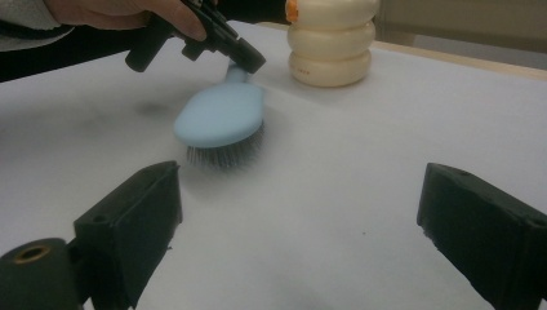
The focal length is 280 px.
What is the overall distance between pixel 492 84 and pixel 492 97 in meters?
0.035

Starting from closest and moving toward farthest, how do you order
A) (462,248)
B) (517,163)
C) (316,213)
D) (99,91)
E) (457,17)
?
(462,248) → (316,213) → (517,163) → (99,91) → (457,17)

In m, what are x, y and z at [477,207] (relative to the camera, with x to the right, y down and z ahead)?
(0.052, 0.013, 0.071)

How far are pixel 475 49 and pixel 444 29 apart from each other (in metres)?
0.189

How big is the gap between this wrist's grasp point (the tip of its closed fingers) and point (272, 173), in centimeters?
11.4

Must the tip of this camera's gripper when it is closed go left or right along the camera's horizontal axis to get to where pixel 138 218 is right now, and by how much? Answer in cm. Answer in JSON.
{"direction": "left", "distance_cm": 4.1}

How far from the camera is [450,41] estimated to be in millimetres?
1498

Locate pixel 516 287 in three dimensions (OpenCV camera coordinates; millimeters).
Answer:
(54, 29, 62)

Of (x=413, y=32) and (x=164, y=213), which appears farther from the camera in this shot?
(x=413, y=32)

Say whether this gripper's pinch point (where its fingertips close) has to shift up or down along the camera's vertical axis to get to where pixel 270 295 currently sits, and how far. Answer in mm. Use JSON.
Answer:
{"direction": "down", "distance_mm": 69}

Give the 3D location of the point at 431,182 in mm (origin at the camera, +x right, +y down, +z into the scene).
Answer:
(50, 9, 88)

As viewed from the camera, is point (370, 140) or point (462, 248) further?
point (370, 140)

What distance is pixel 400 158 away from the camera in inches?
9.09

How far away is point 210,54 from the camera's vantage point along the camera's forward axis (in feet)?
1.475

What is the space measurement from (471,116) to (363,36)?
0.137 meters

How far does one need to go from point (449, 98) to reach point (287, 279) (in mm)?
266

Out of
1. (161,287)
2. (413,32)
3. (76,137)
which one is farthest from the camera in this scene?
(413,32)

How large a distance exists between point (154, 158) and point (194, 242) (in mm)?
105

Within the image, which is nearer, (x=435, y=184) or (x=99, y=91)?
(x=435, y=184)

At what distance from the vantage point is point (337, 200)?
0.200 meters

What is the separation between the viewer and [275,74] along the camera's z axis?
375 mm

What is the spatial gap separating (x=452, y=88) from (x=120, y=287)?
1.201ft

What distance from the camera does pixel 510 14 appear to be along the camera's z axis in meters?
1.268

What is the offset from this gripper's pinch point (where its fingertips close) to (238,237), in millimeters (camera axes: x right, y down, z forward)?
(-32, 47, 69)

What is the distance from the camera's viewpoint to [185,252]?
0.175 meters

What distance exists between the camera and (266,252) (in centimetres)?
17.1

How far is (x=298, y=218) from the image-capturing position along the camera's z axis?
0.189 m
